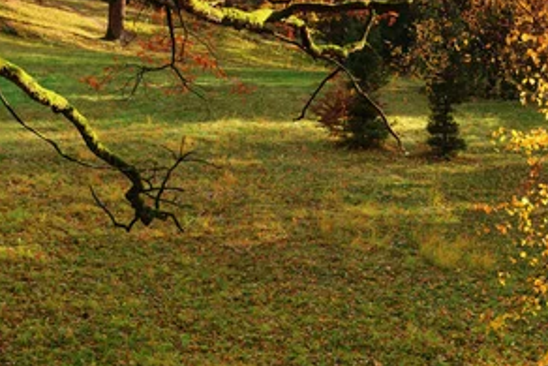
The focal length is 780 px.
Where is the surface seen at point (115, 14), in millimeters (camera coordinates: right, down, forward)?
(-6275, -6747, 32121)

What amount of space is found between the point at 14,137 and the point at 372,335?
11.0 m

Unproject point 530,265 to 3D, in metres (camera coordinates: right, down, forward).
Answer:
(4.93, 1.59, 14.51)

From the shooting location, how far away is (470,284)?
44.9 feet

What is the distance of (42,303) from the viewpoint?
38.2 ft

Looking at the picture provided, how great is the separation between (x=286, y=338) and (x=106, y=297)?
284 cm

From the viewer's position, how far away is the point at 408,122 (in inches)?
955

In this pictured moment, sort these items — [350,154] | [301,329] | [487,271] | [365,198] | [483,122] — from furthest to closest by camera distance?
[483,122], [350,154], [365,198], [487,271], [301,329]

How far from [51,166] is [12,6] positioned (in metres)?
19.0

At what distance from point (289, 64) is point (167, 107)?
1279 cm

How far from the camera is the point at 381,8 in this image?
619 cm

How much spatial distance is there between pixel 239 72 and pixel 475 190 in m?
15.1

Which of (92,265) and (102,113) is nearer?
(92,265)

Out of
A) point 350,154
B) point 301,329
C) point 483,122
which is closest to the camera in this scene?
point 301,329

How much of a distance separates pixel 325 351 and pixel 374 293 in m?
2.13

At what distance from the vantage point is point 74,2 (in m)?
40.3

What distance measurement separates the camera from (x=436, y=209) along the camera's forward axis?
656 inches

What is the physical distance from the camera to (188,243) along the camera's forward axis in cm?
1423

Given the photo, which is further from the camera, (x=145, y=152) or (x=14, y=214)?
(x=145, y=152)

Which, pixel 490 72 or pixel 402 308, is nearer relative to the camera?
pixel 402 308

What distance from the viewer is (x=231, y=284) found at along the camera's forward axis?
12.9 m

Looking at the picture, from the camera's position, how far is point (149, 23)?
35872 mm

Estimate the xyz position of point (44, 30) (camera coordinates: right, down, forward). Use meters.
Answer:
(-8.80, -5.86, 31.28)
